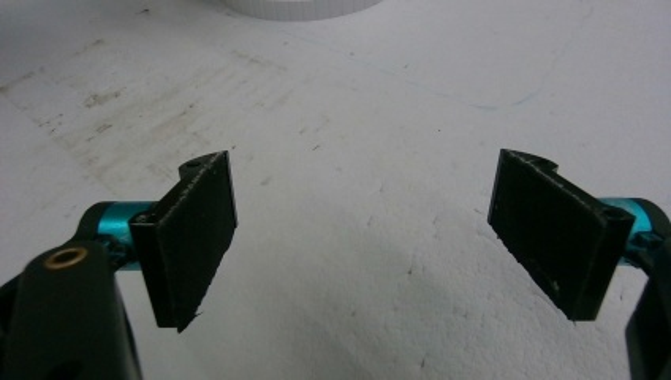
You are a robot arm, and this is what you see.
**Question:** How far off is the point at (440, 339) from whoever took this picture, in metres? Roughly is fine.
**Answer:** about 0.12m

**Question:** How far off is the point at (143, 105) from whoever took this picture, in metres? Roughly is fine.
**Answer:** about 0.21m

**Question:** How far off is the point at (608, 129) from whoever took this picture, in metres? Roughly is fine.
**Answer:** about 0.18m

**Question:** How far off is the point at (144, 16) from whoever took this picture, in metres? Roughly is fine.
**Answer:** about 0.28m

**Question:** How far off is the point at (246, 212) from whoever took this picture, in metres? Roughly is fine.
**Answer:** about 0.16m

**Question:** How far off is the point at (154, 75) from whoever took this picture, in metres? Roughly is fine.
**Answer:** about 0.23m

